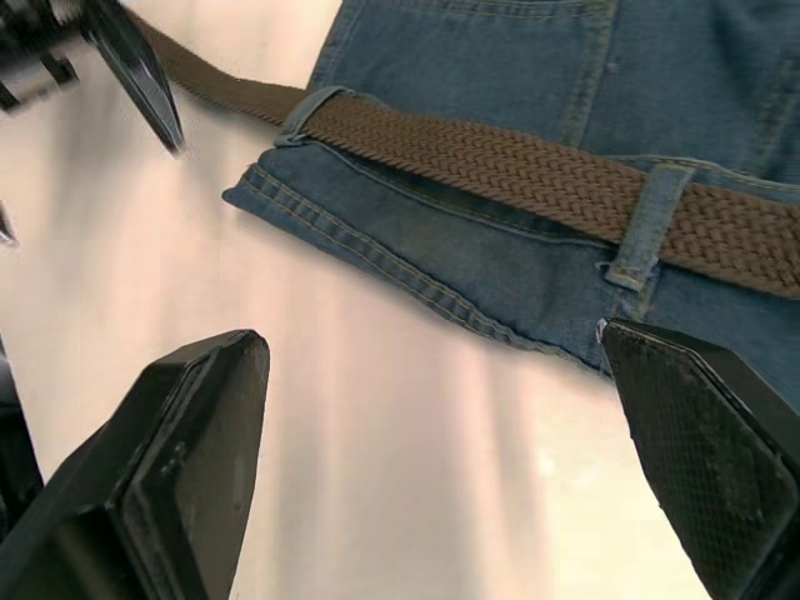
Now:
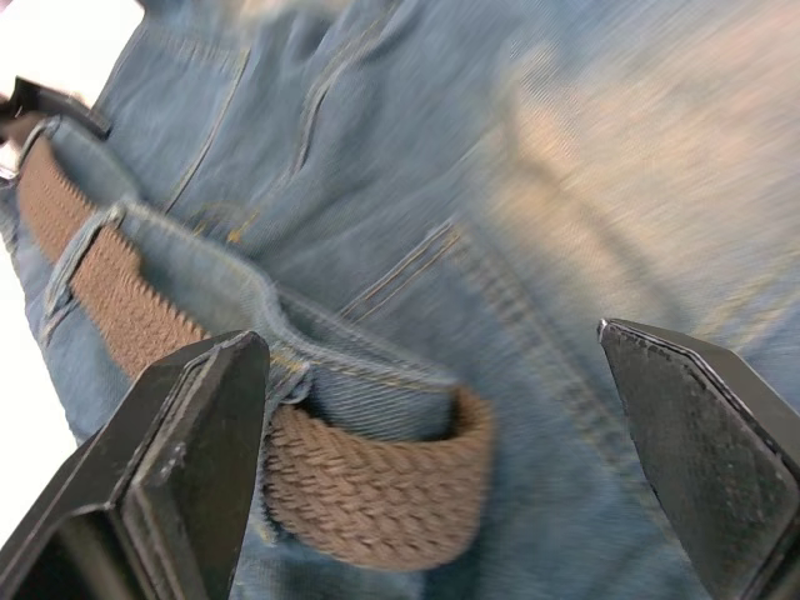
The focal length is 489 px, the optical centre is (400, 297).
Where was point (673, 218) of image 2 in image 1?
out of view
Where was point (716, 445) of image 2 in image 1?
on the gripper
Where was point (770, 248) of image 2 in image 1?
out of view
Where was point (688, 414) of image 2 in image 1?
on the gripper
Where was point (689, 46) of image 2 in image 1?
out of view
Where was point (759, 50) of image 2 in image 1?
out of view
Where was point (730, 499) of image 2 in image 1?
on the gripper
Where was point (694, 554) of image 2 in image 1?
on the gripper
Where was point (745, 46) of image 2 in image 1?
out of view
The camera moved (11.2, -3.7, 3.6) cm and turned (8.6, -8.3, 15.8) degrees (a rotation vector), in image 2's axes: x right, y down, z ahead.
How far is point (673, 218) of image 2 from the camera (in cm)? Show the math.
In image 1: out of view, so can't triangulate
Depth by eye ≈ 13.1 cm
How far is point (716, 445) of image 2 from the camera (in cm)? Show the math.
In image 1: it moves with the camera, so can't triangulate
Depth by eye ≈ 6.8 cm
